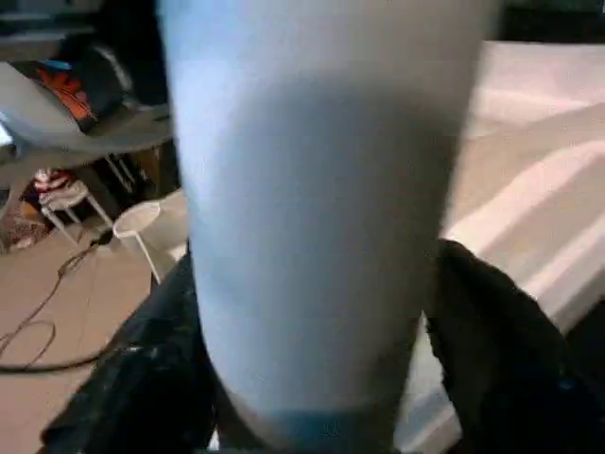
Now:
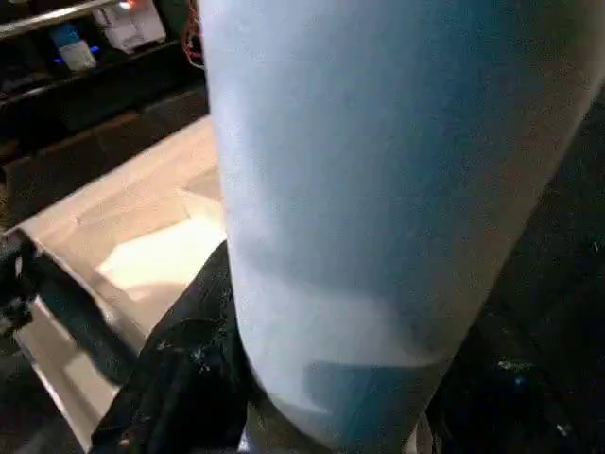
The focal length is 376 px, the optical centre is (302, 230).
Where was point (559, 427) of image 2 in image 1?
on the gripper
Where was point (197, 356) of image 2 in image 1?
on the gripper
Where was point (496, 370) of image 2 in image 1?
on the gripper
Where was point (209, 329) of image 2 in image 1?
on the gripper
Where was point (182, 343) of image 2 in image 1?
on the gripper
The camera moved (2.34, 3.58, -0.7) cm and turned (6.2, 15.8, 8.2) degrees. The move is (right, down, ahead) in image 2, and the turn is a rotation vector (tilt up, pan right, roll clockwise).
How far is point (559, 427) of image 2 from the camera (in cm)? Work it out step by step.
In image 1: it moves with the camera, so can't triangulate
Estimated depth ≈ 5.7 cm
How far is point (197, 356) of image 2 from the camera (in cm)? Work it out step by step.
In image 1: it moves with the camera, so can't triangulate
Estimated depth ≈ 6.8 cm
